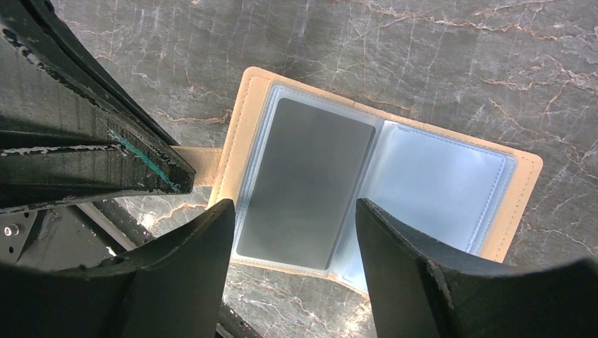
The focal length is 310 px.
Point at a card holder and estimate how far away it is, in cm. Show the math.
Pixel: (320, 151)
Edges: (221, 156), (507, 246)
Size in the image = sqrt((507 - 221)^2 + (246 - 156)^2) = 300 px
Physical size ≈ 15.2 cm
Depth = focal length * physical size / size in the image = 310 * 15.2 / 300 = 15.7 cm
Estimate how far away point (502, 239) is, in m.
0.15
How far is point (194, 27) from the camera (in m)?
0.21
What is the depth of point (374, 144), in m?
0.16
